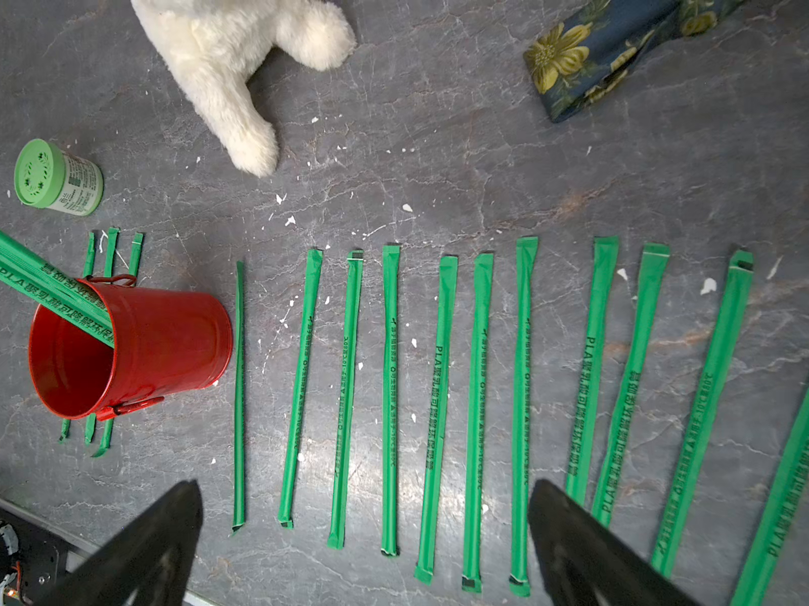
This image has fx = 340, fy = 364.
the single straw L/R of the jaws	Left
forward gap from the fingertips along the approach axis to the single straw	19.1 centimeters
